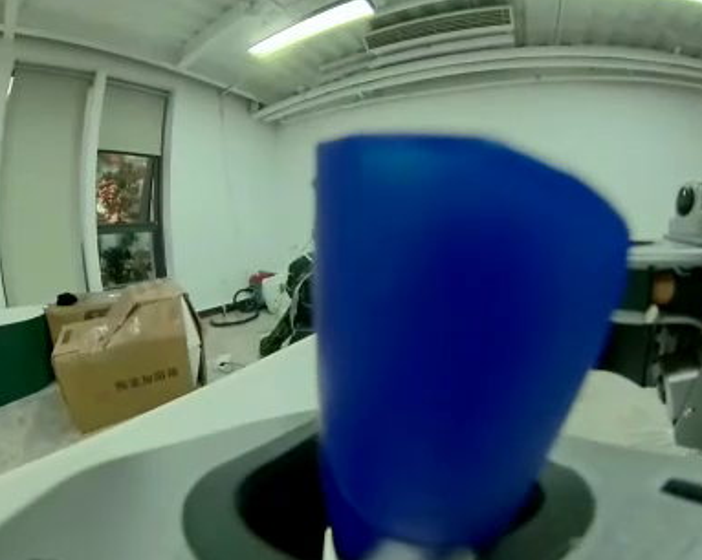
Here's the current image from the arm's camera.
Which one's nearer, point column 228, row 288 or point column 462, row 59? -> point column 462, row 59
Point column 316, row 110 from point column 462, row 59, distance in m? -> approx. 1.94 m
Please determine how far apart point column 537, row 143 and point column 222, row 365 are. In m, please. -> approx. 3.32 m
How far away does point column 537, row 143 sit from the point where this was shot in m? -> approx. 2.03 m
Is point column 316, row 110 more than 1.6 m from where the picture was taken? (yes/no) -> yes
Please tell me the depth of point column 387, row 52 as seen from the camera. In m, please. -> approx. 2.05 m
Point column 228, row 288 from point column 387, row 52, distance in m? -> approx. 3.08 m
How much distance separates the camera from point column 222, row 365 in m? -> approx. 2.07 m
